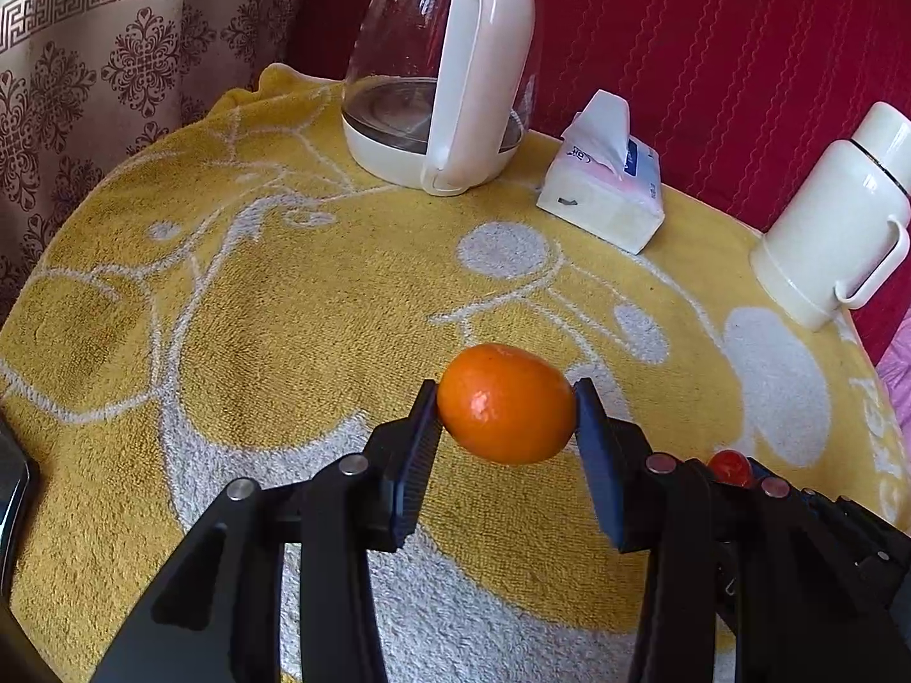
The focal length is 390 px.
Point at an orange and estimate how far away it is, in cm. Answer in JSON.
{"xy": [505, 404], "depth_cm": 10.0}
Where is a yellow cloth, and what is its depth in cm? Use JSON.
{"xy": [242, 301], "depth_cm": 15.8}
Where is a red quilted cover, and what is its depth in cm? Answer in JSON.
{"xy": [750, 6], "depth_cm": 50.1}
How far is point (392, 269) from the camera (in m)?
0.21
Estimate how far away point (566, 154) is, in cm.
27.4
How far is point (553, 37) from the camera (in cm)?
58.3
